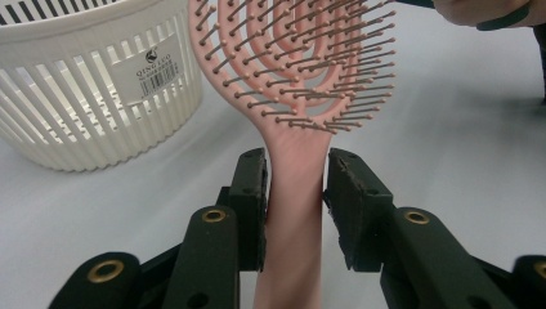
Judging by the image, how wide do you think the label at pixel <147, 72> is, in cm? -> Approx. 2.6 cm
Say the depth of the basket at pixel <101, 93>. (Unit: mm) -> Approx. 158 mm
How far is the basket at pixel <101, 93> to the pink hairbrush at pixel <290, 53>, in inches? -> Approx. 4.7 in
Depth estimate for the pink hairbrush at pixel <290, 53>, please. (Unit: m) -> Approx. 0.100 m
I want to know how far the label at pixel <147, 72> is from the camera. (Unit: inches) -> Approx. 6.7 in
